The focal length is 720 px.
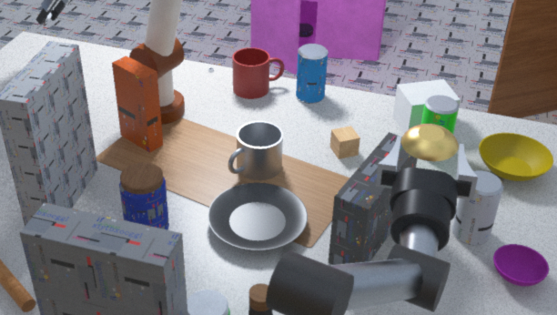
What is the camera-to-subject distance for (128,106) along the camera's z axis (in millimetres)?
1449

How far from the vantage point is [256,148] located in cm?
137.1

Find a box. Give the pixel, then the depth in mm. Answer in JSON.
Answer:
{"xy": [137, 103], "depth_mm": 1420}

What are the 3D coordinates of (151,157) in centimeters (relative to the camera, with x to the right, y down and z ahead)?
(-25.9, -0.1, 146.8)

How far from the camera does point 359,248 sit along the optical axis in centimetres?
119.1

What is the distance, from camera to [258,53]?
166.8 cm

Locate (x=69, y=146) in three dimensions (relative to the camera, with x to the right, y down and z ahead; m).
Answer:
(-0.376, -0.020, 1.288)

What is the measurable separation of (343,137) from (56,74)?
57.9cm

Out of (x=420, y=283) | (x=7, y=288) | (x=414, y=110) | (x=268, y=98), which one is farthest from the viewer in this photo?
(x=268, y=98)

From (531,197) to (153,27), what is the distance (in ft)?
2.635

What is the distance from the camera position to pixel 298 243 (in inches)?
50.61

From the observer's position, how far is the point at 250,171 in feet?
4.621

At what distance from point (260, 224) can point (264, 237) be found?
34mm

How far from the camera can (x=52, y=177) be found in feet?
4.064

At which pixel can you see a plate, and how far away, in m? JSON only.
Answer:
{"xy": [258, 216], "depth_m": 1.330}

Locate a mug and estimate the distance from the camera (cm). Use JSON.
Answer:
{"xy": [253, 76], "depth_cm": 161.5}

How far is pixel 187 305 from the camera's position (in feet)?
3.232

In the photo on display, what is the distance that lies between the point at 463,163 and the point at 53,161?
2.229 ft

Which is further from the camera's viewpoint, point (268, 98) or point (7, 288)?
point (268, 98)
